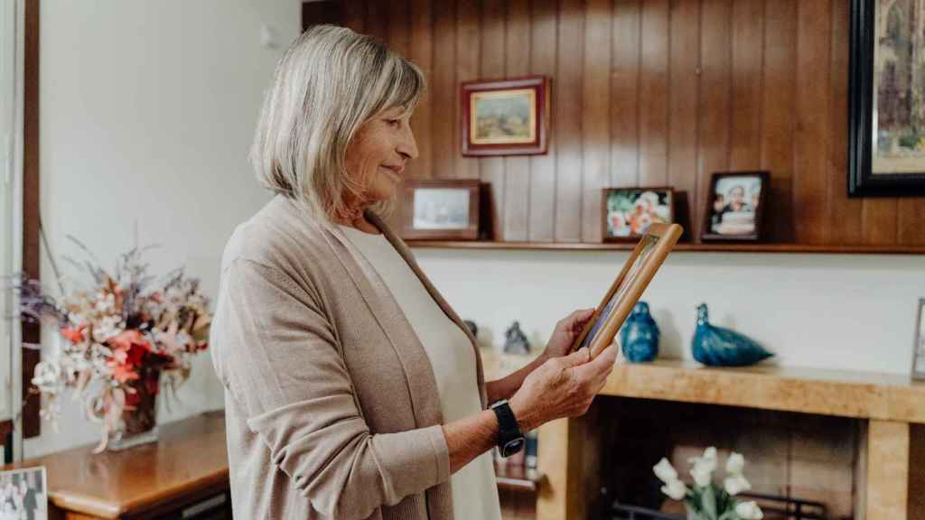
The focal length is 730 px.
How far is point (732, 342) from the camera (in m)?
2.238
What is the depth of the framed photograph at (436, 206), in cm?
274.0
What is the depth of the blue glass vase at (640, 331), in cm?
235.4
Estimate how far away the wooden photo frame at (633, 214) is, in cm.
245.1
